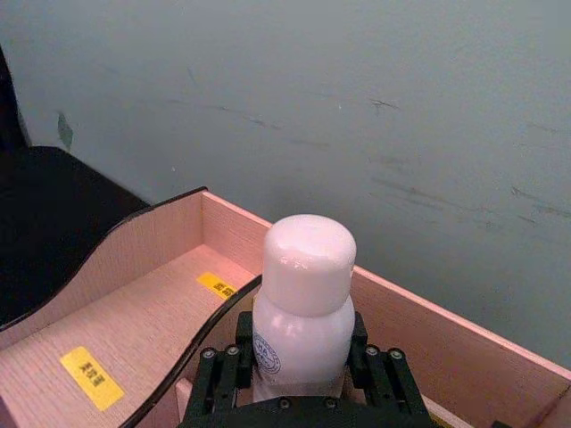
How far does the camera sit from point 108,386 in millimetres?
200

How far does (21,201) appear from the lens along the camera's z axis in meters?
0.521

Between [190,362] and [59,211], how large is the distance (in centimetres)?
42.9

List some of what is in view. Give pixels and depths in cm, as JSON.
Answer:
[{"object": "white bottle", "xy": [303, 285], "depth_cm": 11.8}]

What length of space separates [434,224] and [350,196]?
0.242 feet

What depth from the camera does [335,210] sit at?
327 millimetres

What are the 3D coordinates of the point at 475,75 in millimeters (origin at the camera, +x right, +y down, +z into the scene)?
(121, -87, 219)

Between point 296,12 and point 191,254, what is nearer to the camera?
point 296,12

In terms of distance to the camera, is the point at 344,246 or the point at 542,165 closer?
the point at 344,246

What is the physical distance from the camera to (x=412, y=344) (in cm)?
21.6

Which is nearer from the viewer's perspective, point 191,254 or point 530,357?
point 530,357

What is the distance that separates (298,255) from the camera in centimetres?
11.6

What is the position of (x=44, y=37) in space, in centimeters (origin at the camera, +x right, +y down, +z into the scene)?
(-39.2, -29.1, 57.1)

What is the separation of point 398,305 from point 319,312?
0.107 metres

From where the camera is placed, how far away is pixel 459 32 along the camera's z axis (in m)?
0.215

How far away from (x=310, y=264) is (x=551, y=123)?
0.613 ft

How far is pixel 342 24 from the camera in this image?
259 millimetres

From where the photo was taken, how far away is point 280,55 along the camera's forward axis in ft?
0.993
